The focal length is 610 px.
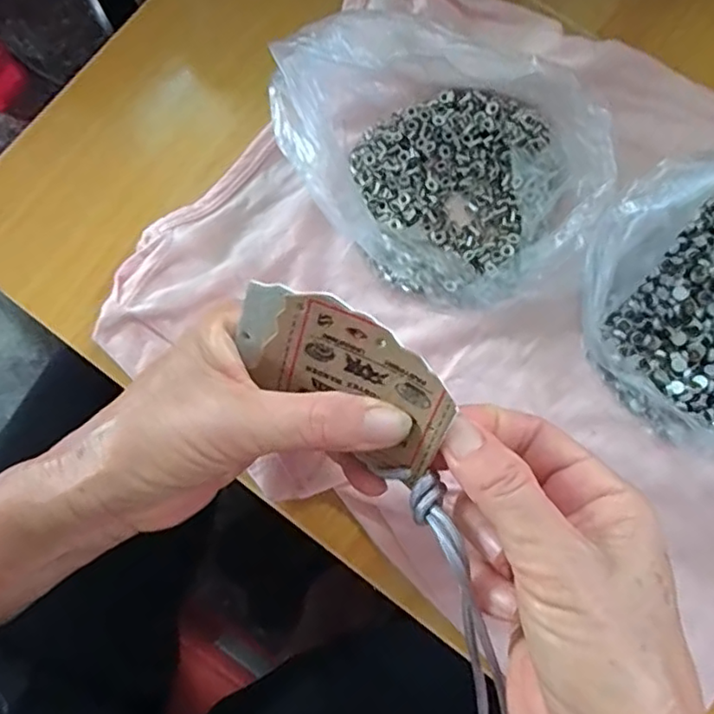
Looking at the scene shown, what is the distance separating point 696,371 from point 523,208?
111 millimetres

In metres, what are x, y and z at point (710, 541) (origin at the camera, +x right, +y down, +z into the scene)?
(0.158, 0.082, 0.271)

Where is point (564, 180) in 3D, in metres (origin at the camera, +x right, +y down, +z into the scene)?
(0.096, -0.081, 0.280)

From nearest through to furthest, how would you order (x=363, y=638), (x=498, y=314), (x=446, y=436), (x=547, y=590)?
1. (x=547, y=590)
2. (x=446, y=436)
3. (x=498, y=314)
4. (x=363, y=638)

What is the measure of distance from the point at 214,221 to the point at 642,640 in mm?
250

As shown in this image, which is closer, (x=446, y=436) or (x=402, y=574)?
(x=446, y=436)

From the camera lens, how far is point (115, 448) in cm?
21.3

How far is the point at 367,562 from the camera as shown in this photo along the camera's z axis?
278mm

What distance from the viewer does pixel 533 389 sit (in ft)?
0.95

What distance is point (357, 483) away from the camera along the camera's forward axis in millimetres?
238

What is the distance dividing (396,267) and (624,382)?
4.70 inches

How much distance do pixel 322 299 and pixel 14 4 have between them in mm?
1032

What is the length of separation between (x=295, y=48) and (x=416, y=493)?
0.19 metres

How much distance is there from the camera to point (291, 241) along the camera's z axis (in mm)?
302

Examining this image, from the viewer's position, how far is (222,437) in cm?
20.8

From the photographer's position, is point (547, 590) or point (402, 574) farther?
point (402, 574)

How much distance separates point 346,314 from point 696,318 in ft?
0.59

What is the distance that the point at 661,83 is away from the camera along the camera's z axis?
30.9 centimetres

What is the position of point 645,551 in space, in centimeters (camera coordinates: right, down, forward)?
(8.9, 6.0, 18.8)

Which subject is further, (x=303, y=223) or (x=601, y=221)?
(x=303, y=223)

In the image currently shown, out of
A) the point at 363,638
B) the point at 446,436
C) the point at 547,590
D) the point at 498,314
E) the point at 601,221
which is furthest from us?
the point at 363,638

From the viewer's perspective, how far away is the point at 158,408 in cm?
21.6

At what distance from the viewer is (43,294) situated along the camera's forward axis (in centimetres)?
30.6
